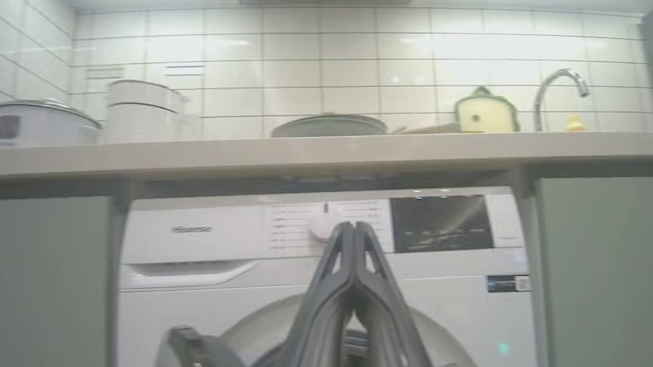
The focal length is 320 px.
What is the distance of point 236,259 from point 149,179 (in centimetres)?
19.2

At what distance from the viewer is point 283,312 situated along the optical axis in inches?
18.59

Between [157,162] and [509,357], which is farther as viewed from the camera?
[157,162]

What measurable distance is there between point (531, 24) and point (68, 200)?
1060mm

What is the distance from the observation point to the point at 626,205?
444 millimetres

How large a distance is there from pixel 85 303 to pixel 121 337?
76 mm

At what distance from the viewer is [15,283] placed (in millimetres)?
518

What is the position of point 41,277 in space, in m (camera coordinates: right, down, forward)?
(-0.442, 0.147, 0.515)

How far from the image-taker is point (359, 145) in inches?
18.79

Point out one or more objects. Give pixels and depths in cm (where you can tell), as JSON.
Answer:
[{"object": "tap", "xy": [537, 106]}, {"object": "worktop", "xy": [363, 153], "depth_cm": 47.3}]

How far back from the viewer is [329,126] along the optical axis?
1.790 ft

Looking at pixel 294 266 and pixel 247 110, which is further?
pixel 247 110

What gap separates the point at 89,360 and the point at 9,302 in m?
0.16

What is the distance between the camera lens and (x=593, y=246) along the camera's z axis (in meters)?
0.44

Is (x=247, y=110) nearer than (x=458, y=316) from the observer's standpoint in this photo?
No

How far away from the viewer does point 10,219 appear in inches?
20.97

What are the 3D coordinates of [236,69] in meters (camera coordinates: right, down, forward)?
(-0.214, -0.272, 0.823)

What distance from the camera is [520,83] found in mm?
773
